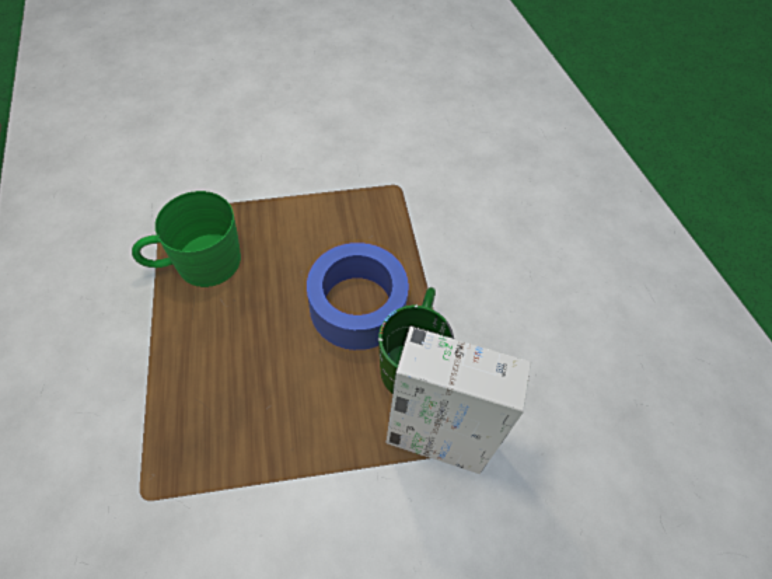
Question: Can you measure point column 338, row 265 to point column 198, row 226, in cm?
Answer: 19 centimetres.

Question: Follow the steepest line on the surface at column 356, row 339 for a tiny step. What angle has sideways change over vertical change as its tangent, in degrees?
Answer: 0°.

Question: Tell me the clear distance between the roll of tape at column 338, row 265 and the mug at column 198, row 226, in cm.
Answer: 9 centimetres.

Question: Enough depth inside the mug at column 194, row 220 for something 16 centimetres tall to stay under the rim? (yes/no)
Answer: No.

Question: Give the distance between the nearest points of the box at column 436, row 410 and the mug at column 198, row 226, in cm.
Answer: 24 centimetres.

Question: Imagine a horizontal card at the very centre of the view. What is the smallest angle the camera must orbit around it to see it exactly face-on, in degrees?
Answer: 31°.

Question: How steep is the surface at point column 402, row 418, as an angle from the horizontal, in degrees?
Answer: 90°.

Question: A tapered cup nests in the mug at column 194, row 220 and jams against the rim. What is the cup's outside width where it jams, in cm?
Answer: 8 centimetres.

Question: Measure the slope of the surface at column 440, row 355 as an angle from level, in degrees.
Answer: 0°.

